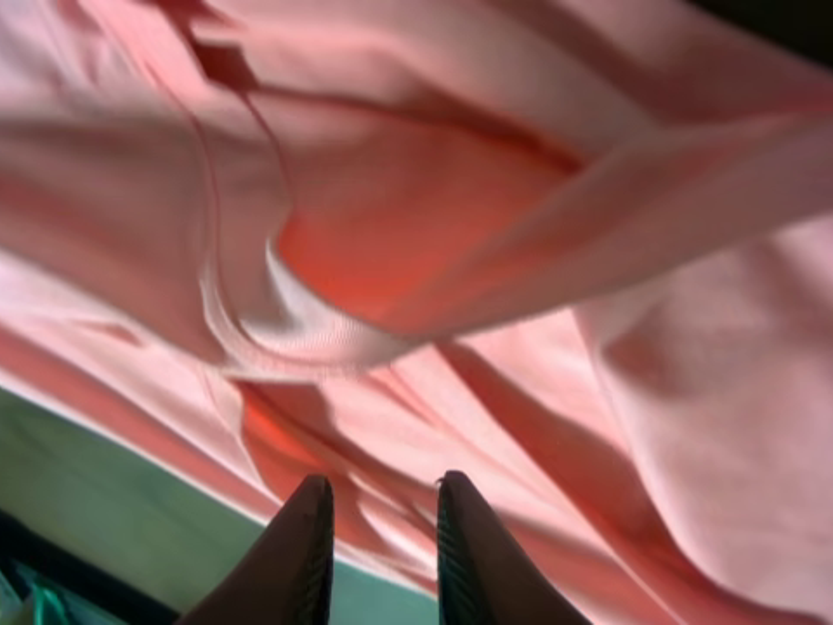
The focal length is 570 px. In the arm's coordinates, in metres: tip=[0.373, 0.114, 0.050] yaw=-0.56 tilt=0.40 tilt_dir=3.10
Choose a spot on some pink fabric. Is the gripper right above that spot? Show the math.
Pink fabric: pixel (373, 242)
Going straight down, the gripper lands at: (464, 331)
Error right in the picture ≈ -0.022 m
Error up in the picture ≈ 0.023 m
Picture right, in the arm's axes = (cos(yaw), sin(yaw)) = (cos(-0.56), sin(-0.56)) = (0.847, -0.531)
Picture up, in the arm's axes = (-sin(yaw), cos(yaw)) = (0.531, 0.847)
Move = error right × picture right + error up × picture up = -0.022 × (0.847, -0.531) + 0.023 × (0.531, 0.847) = (-0.006, 0.031) m
Target = tip + move = (0.373, 0.114) + (-0.006, 0.031) = (0.367, 0.145) m
Distance to move = √((-0.006)² + 0.031²) = 0.032 m
Lined up (within 0.02 m)? 0.032 ≥ 0.02, so no
